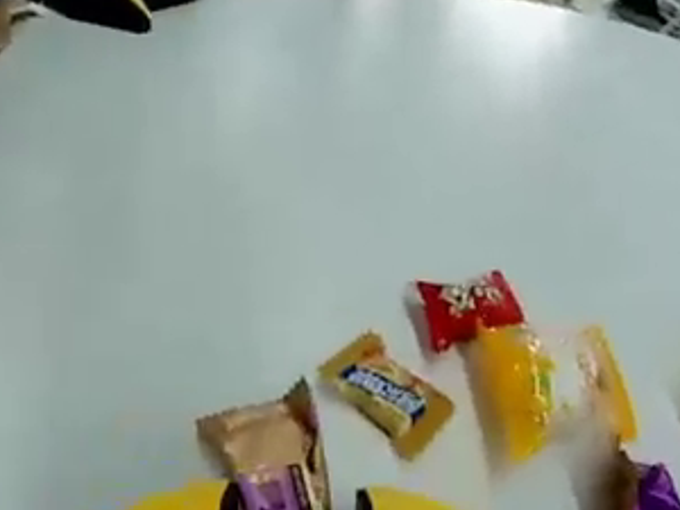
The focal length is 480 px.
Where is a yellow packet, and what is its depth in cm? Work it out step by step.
Position in the image: (370, 381)
Edge pixels: (366, 414), (408, 372)
Size in pixels = sqrt((408 - 366)^2 + (414 - 372)^2) = 59 px
Real size ≈ 2.0 cm
Distance from the camera = focal length * real size / size in pixels = 480 * 2.0 / 59 = 16.3 cm
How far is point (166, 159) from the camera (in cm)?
24.1
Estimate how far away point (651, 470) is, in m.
0.12
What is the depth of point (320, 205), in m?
0.22
